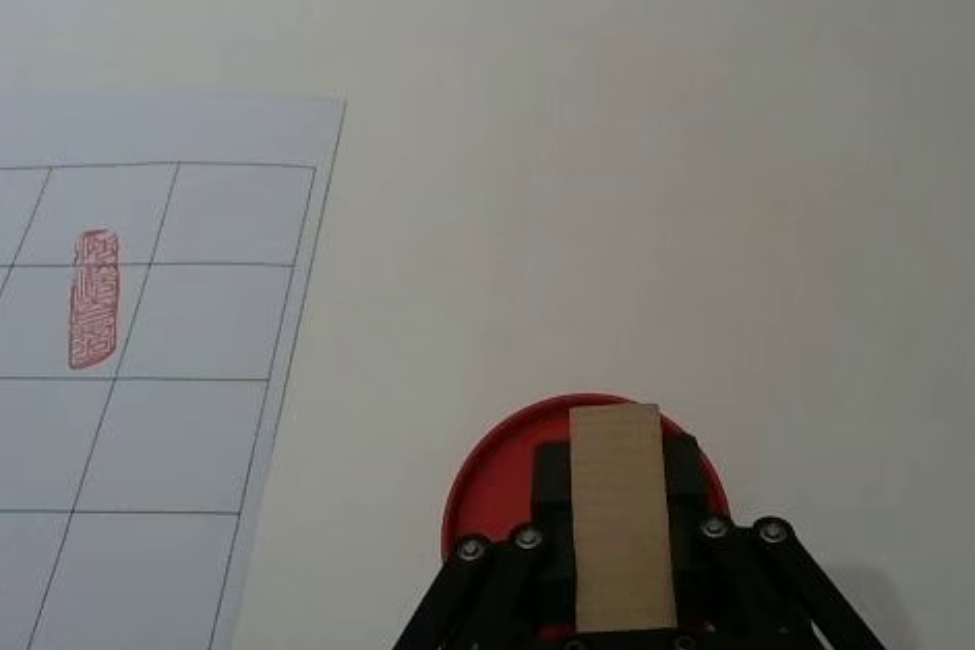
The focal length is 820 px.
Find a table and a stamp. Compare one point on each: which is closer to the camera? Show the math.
Table: at (866, 69), depth ≈ 26.3 cm
Stamp: at (617, 518), depth ≈ 15.7 cm
Comparison: 15.7 < 26.3
Answer: stamp
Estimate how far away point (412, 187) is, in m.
0.242
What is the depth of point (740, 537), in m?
0.152
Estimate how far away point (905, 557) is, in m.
0.195
